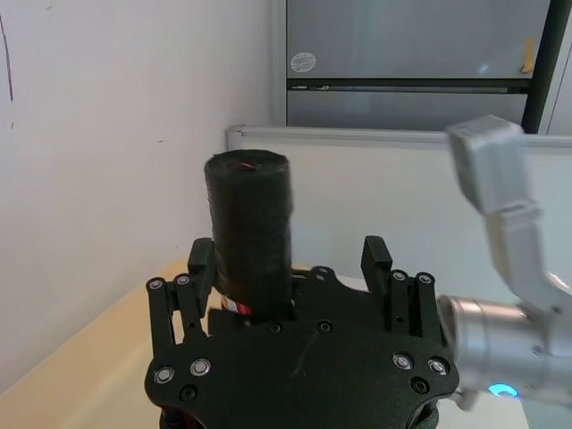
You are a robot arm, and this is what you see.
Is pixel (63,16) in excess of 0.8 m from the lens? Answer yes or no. no
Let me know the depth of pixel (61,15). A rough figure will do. about 0.37 m
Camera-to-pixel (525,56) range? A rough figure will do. about 0.76 m
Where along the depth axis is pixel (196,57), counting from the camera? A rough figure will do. about 0.60 m
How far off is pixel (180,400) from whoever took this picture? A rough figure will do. about 0.09 m
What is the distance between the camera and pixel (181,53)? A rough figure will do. about 0.56 m
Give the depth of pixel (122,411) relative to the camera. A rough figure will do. about 0.36 m
